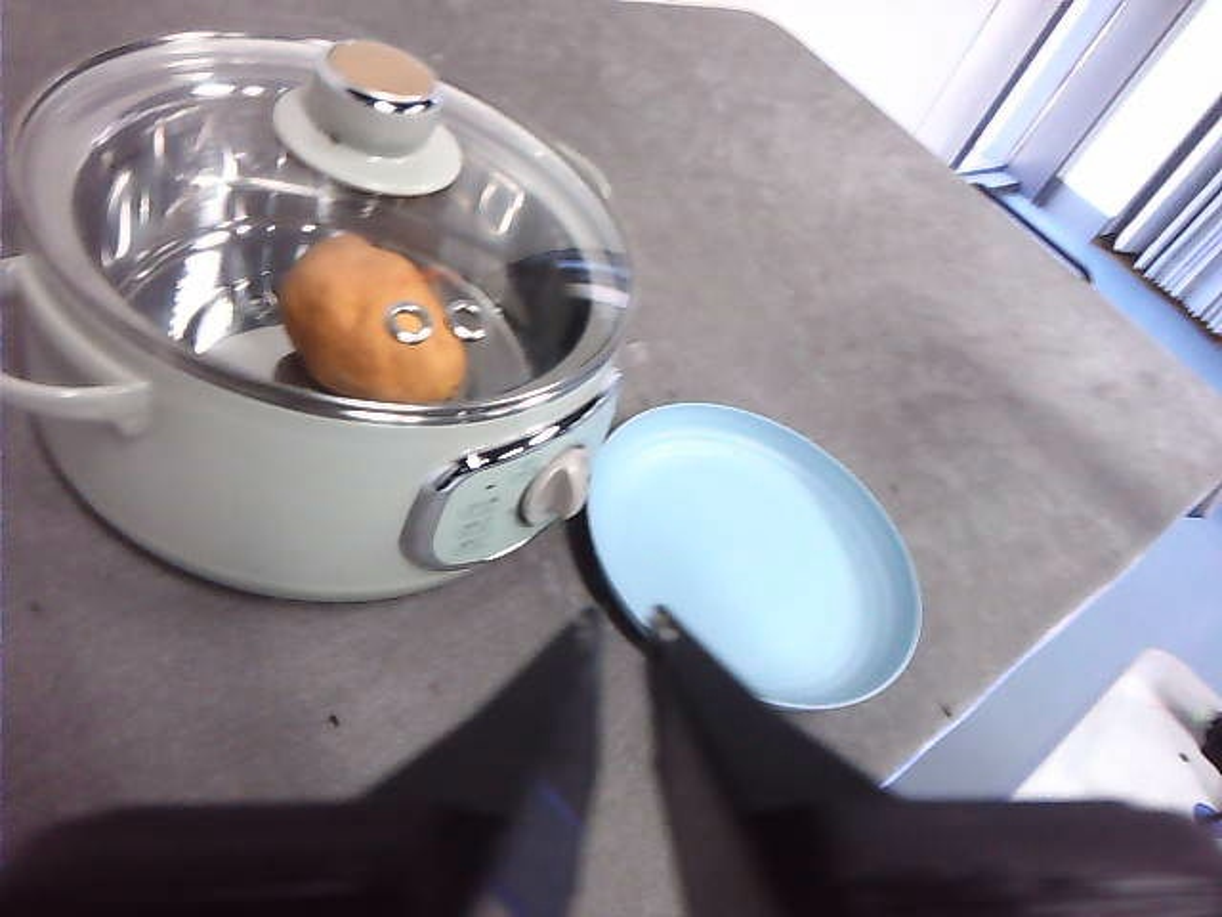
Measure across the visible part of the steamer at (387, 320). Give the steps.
Actual size ≈ 21.6 cm
Endpoints: (31, 308), (621, 329)
Apparent size = √((621 − 31)² + (329 − 308)²) = 590 px
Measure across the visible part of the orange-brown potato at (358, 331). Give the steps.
Actual size ≈ 6.7 cm
Endpoints: (302, 358), (441, 294)
Apparent size = √((441 − 302)² + (358 − 294)²) = 153 px
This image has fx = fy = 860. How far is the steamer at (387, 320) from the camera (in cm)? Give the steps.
Depth = focal length × actual size / apparent size = 860 × 21.6 / 590 = 31.5 cm
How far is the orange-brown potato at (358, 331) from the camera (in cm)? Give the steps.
Depth = focal length × actual size / apparent size = 860 × 6.7 / 153 = 37.7 cm
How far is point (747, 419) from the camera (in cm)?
54.6
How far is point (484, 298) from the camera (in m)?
0.469
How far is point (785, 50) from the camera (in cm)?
108.2
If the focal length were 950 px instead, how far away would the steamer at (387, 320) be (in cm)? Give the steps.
Depth = focal length × actual size / apparent size = 950 × 21.6 / 590 = 34.8 cm
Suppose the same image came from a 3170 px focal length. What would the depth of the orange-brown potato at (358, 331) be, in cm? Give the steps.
Depth = focal length × actual size / apparent size = 3170 × 6.7 / 153 = 138.8 cm
